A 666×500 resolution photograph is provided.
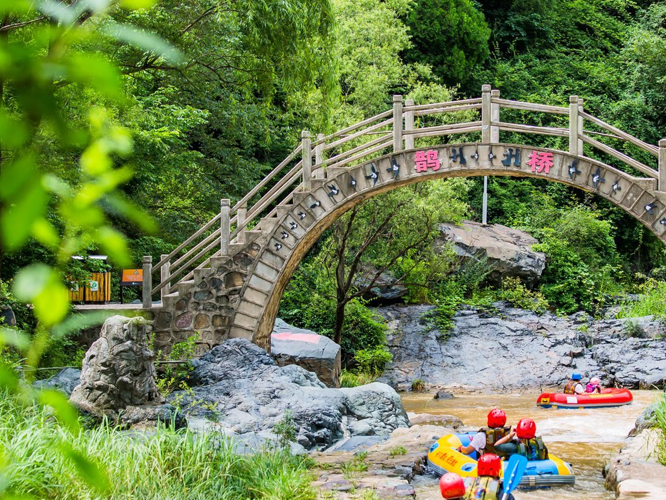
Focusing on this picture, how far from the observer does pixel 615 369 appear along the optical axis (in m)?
21.2

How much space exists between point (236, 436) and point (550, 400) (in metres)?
8.58

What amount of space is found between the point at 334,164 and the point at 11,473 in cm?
1099

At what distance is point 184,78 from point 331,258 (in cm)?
734

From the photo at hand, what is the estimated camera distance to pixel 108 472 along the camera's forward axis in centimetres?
742

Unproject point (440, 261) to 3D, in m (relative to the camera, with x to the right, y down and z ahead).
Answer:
(2.59, 0.28, 22.71)

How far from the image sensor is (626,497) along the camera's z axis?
25.2 feet

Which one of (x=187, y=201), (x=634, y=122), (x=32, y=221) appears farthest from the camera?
(x=634, y=122)

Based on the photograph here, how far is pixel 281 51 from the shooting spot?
43.7 ft

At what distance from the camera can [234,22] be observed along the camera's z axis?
42.6 feet

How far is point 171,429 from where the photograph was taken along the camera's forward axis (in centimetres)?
905

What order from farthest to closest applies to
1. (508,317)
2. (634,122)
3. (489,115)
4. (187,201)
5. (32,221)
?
(634,122), (508,317), (187,201), (489,115), (32,221)

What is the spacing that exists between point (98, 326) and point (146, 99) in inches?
165

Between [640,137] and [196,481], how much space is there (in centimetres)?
2404

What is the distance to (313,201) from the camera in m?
16.6

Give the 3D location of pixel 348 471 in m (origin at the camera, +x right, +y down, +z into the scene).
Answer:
(0.17, 2.29, 9.78)

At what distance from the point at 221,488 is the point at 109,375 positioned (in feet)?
10.0

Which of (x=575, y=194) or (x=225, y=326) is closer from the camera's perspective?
(x=225, y=326)

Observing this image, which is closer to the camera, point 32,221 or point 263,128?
point 32,221

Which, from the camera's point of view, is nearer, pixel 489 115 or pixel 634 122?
pixel 489 115

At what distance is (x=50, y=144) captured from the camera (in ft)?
34.8

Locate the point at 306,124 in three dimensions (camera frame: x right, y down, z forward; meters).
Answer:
(-0.61, -2.95, 22.76)

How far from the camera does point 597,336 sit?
2331 cm
